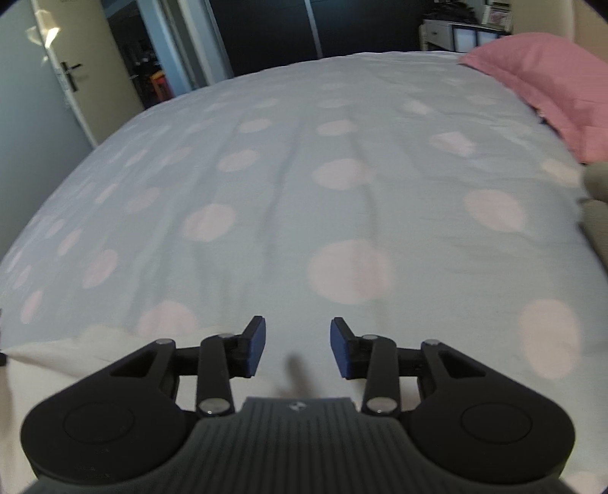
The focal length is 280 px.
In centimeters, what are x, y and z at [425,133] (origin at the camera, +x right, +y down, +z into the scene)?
(18.6, -18.2, 36.5)

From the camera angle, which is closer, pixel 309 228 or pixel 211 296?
pixel 211 296

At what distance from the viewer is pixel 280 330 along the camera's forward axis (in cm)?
20.6

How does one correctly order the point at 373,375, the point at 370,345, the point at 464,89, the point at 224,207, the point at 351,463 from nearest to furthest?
the point at 351,463
the point at 373,375
the point at 370,345
the point at 224,207
the point at 464,89

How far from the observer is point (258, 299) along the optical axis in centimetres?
22.9

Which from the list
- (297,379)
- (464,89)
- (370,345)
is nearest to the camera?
(370,345)

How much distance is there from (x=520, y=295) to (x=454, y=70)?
0.791 m

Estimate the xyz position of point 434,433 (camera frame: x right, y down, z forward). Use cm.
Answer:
(2.8, 3.6, 4.5)

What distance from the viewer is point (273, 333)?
205 mm

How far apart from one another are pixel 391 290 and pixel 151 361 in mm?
174

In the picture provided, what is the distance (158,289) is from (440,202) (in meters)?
0.297

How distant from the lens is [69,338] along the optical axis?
0.770ft

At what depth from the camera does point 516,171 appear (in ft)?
0.886

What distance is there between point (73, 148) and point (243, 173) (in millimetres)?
1917

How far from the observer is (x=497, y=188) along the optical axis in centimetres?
25.6

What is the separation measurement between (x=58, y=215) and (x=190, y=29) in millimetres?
1859

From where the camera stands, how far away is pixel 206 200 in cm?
35.2

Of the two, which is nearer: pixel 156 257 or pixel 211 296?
pixel 211 296

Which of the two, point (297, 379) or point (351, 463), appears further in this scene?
point (297, 379)

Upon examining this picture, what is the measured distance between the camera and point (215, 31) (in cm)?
156.0

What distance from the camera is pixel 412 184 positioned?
0.289 m

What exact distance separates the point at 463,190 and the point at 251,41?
82.58 inches

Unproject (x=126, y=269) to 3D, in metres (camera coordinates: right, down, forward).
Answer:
(-0.206, 0.017, 0.294)
